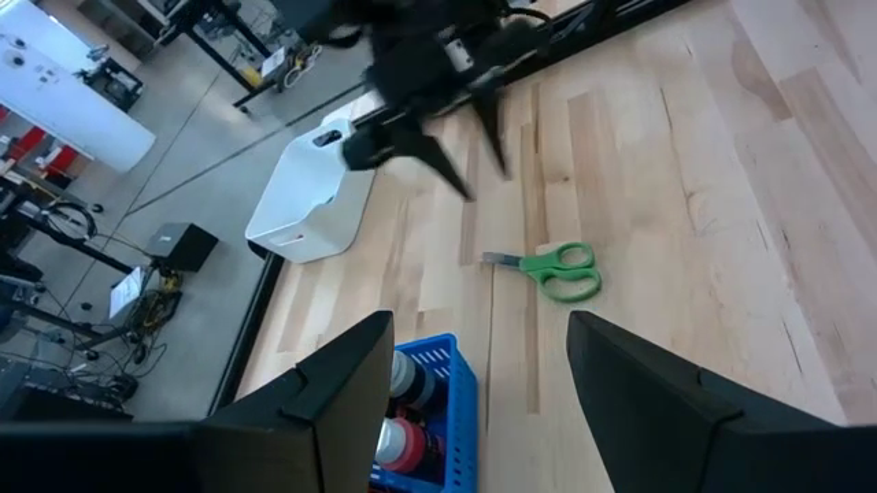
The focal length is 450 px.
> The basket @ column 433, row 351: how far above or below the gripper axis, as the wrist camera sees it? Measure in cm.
down: 14.4cm
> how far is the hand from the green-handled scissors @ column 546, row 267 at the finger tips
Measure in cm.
29.8cm
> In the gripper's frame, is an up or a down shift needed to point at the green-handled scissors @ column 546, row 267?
down
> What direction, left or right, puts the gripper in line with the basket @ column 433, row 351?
left
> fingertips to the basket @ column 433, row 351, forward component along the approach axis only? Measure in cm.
21.4cm
